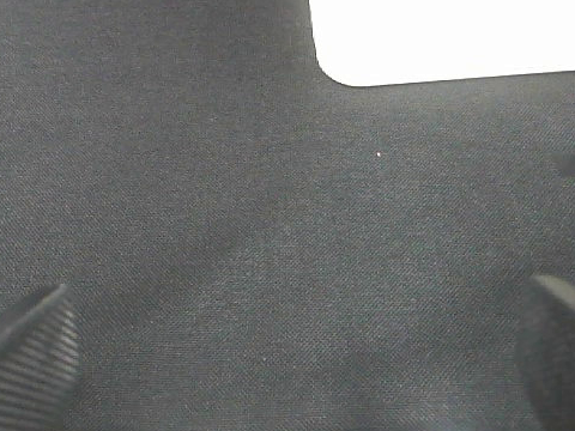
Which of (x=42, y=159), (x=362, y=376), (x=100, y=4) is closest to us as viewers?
(x=362, y=376)

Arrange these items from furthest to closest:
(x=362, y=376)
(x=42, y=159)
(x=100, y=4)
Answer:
1. (x=100, y=4)
2. (x=42, y=159)
3. (x=362, y=376)

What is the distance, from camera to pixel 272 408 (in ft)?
1.091

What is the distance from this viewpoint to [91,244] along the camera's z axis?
38.7 centimetres

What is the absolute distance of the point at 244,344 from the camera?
35.0 cm

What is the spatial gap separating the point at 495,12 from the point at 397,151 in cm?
10.9

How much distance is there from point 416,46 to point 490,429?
24.0 cm

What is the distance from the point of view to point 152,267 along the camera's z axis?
1.236ft

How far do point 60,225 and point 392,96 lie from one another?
9.71 inches

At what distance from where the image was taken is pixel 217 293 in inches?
14.41

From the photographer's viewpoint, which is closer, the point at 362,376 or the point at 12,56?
the point at 362,376

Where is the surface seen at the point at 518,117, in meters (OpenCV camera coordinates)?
(0.163, -0.069, 0.419)

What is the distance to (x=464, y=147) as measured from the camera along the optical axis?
0.409 meters

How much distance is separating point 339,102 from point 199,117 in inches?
4.07

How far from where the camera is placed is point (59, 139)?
430 millimetres

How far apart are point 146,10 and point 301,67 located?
0.146 meters

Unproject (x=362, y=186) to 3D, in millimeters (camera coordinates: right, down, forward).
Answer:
(50, -20, 398)

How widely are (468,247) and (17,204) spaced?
0.968 ft

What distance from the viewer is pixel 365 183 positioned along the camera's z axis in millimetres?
399

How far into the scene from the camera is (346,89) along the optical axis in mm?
440

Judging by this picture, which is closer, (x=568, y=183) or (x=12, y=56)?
(x=568, y=183)

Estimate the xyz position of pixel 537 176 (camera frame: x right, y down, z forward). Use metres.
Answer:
(0.165, -0.026, 0.395)

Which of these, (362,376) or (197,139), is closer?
(362,376)
